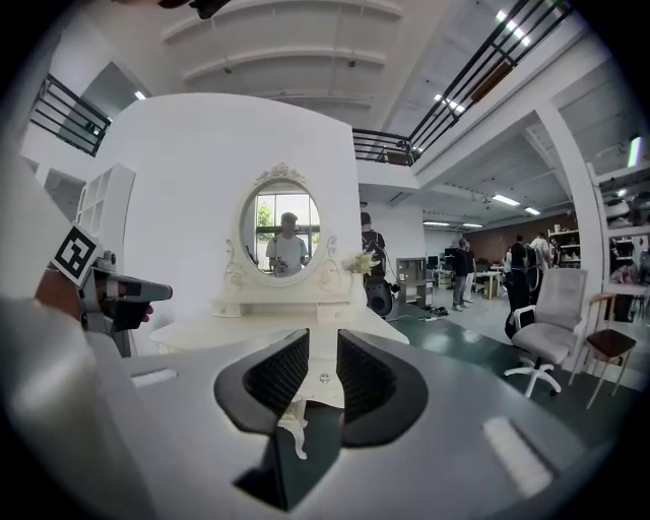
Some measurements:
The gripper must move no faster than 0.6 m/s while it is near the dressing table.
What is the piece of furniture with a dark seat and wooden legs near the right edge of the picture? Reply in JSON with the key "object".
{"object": "chair"}
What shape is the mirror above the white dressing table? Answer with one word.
Oval
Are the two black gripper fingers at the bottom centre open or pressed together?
The gripper fingers are open, with a gap between them.
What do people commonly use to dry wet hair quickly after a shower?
A hair dryer
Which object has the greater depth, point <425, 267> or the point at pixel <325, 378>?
point <425, 267>
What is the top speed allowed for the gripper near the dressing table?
0.6 m/s
